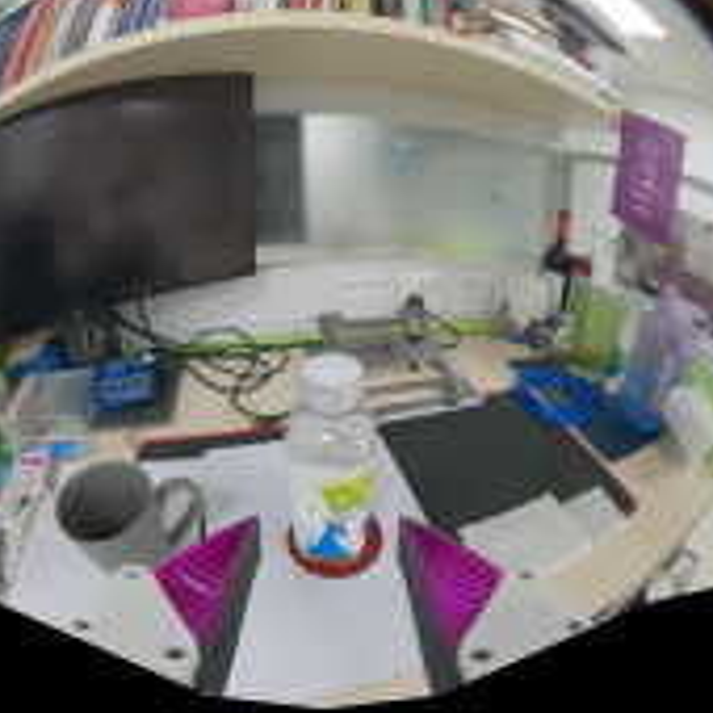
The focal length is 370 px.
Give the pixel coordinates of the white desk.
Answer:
[387,694]

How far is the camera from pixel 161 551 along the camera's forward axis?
0.213m

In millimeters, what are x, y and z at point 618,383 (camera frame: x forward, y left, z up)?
(499, -448, -38)

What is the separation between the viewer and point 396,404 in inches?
18.96

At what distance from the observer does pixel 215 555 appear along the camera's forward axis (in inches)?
4.04

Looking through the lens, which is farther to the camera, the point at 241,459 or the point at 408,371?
the point at 408,371

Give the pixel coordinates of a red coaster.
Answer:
(337,568)

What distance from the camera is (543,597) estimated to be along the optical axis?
0.072 m

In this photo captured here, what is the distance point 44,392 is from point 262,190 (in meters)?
0.463

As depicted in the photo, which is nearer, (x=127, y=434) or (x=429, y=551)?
(x=429, y=551)

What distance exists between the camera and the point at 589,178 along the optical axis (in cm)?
55.5

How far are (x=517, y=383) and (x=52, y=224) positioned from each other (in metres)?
0.700

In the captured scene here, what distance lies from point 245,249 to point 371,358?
24.3 cm

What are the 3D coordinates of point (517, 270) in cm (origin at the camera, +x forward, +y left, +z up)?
(70.4, -34.1, 18.2)

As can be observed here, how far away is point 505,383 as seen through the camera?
560 mm

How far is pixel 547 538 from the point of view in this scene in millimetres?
295

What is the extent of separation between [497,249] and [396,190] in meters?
0.250

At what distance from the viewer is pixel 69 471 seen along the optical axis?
32.8cm

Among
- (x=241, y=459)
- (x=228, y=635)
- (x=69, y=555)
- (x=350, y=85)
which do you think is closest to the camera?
(x=228, y=635)
